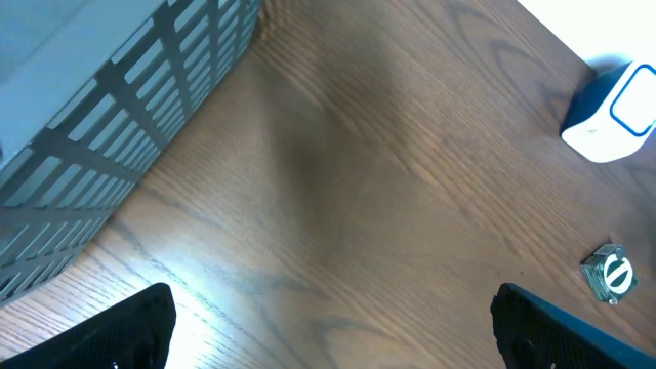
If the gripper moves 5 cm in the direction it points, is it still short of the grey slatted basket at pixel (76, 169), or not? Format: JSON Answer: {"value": true}
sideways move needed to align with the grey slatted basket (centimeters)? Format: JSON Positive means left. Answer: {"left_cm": 14.2}
